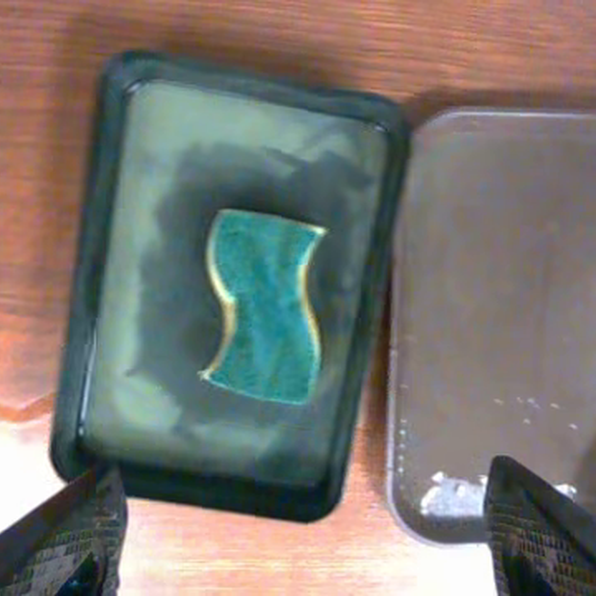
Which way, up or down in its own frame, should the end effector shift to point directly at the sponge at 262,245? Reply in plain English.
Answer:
Shift down.
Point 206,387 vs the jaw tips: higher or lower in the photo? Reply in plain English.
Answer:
In the photo, point 206,387 appears higher than the jaw tips.
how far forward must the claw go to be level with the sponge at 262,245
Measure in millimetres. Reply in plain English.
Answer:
It's 247 mm.
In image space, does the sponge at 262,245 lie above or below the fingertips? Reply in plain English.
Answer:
In the image, the sponge at 262,245 is above the fingertips.
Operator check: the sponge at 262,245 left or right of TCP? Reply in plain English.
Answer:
Pretty sure it's left.
